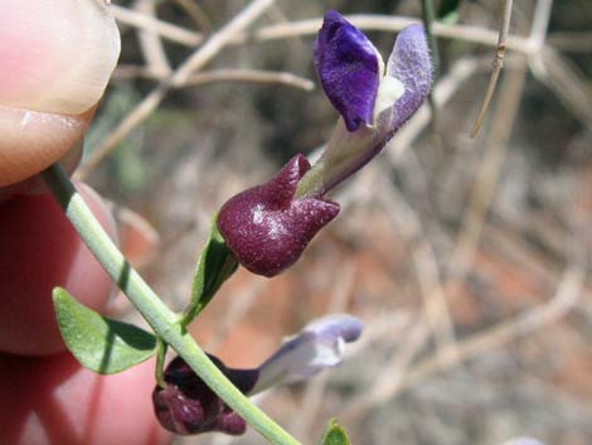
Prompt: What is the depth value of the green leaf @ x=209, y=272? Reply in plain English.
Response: Roughly 11.8 centimetres from the viewpoint.

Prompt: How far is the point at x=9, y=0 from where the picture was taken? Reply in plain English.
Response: 12.4 centimetres, roughly.

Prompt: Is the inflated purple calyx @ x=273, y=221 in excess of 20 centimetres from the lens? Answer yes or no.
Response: no

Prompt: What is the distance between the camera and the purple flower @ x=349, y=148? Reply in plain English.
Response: It's roughly 11.8 centimetres from the lens.

